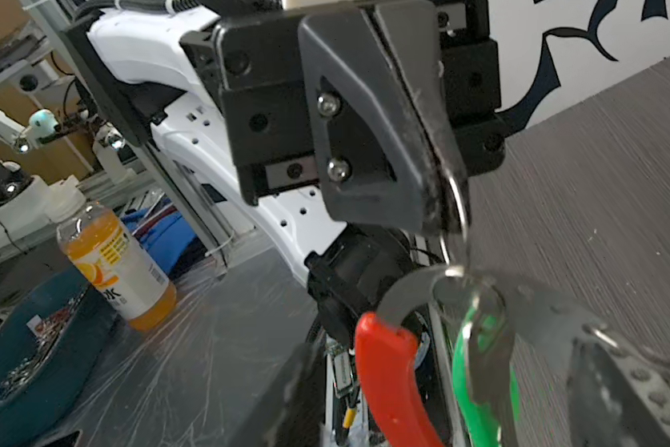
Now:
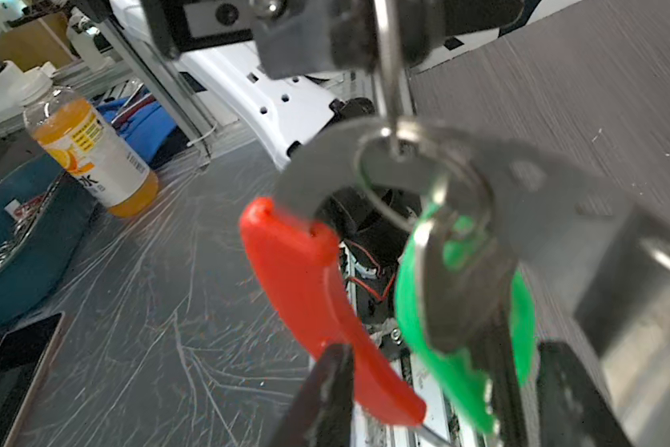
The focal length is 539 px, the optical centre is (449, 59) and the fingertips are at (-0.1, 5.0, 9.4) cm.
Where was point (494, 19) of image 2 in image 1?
[485, 165]
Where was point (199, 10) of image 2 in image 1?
[276, 168]
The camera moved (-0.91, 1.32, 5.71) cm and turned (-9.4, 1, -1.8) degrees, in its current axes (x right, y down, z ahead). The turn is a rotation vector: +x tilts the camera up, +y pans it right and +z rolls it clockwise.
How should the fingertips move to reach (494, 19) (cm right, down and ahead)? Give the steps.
Match in image 1: (485, 165)
Lens distortion: small, but non-square pixels can throw off triangulation
Estimated depth ≈ 15.0 cm
Right of the camera = (x − centre x) × depth ÷ focal length = (494 − 449) × 15.0 ÷ 539 = 1.3 cm
Down from the camera = (y − centre y) × depth ÷ focal length = (19 − 59) × 15.0 ÷ 539 = -1.1 cm
From the fingertips = (right, down, depth) − fingertips = (1.3, -1.1, 15.0) − (-0.1, 5.0, 9.4) = (1.4, -6.1, 5.6) cm
Is that point where the fingertips would close? no
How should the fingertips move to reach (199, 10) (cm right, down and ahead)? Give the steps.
Match in image 1: (276, 168)
Lens distortion: small, but non-square pixels can throw off triangulation
Estimated depth ≈ 13.9 cm
Right of the camera = (x − centre x) × depth ÷ focal length = (199 − 449) × 13.9 ÷ 539 = -6.4 cm
Down from the camera = (y − centre y) × depth ÷ focal length = (10 − 59) × 13.9 ÷ 539 = -1.3 cm
From the fingertips = (right, down, depth) − fingertips = (-6.4, -1.3, 13.9) − (-0.1, 5.0, 9.4) = (-6.3, -6.3, 4.5) cm
Is that point where the fingertips would close? no
